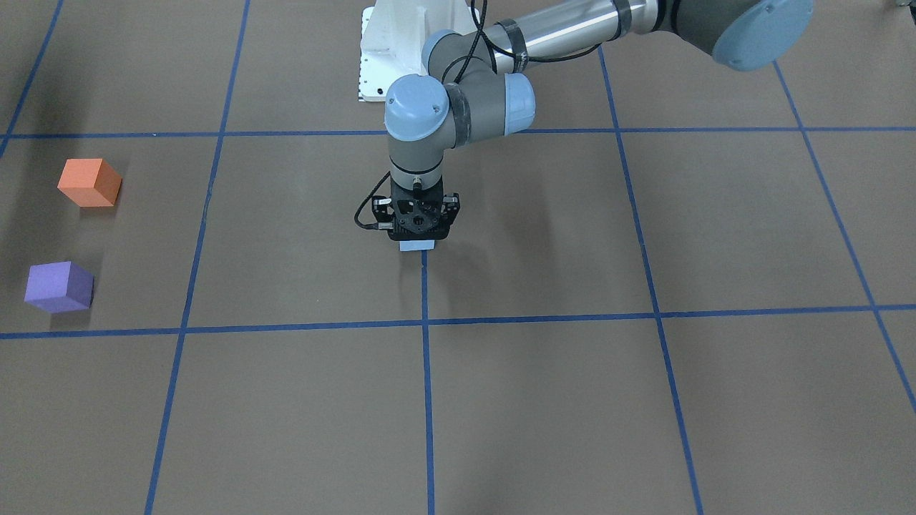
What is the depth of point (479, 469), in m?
0.746
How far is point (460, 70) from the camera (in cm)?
66.3
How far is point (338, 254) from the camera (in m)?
0.877
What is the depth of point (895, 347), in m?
0.852
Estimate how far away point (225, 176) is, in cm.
92.7
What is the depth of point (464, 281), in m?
0.870
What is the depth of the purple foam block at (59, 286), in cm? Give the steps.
Real span ≈ 8.5 cm
Edge pixels: (59, 261), (59, 312)
Span in pixels = 312 - 261 = 51 px
Focal length ≈ 490 px
Depth = focal length · real span / span in pixels = 490 · 8.5 / 51 = 81.7 cm
